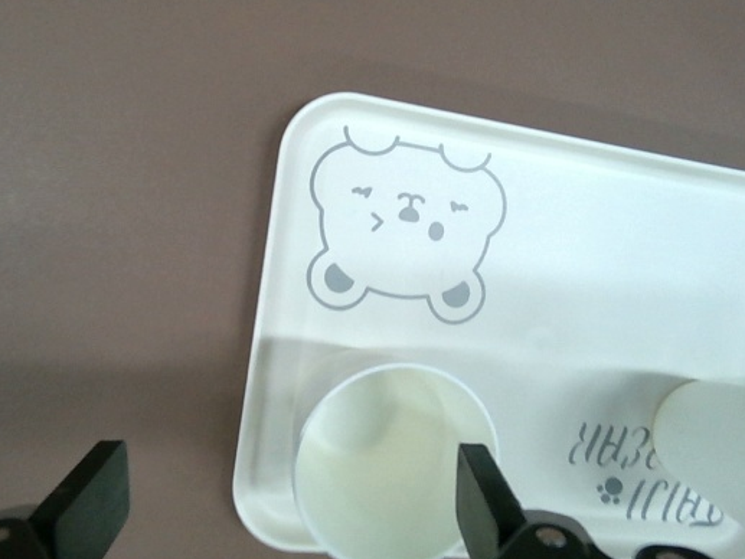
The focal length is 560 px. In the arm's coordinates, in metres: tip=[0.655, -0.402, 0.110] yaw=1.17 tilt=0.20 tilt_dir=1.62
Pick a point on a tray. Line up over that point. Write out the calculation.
Tray: at (280, 386)
Going straight down, the gripper lands at: (267, 392)
Error right in the image ~ 0.007 m
Error up in the image ~ 0.002 m
Image right, in the arm's axes = (cos(yaw), sin(yaw)) = (cos(1.17), sin(1.17)) = (0.390, 0.921)
Image up, in the arm's axes = (-sin(yaw), cos(yaw)) = (-0.921, 0.390)
Move = error right * image right + error up * image up = 0.007 * (0.390, 0.921) + 0.002 * (-0.921, 0.390) = (0.001, 0.007) m
New position = tip + move = (0.655, -0.402) + (0.001, 0.007) = (0.656, -0.395) m
Length of the move = sqrt(0.001**2 + 0.007**2) = 0.007 m
Lined up before moving (within 0.02 m)? 0.007 < 0.02, so yes
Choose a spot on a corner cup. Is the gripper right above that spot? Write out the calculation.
Corner cup: at (391, 467)
Going straight down, the gripper lands at: (267, 392)
Error right in the image ~ 0.061 m
Error up in the image ~ -0.041 m
Image right, in the arm's axes = (cos(yaw), sin(yaw)) = (cos(1.17), sin(1.17)) = (0.390, 0.921)
Image up, in the arm's axes = (-sin(yaw), cos(yaw)) = (-0.921, 0.390)
Move = error right * image right + error up * image up = 0.061 * (0.390, 0.921) + (-0.041) * (-0.921, 0.390) = (0.062, 0.040) m
New position = tip + move = (0.655, -0.402) + (0.062, 0.040) = (0.717, -0.362) m
Length of the move = sqrt(0.062**2 + 0.040**2) = 0.074 m
Lined up (within 0.02 m)? 0.074 >= 0.02, so no
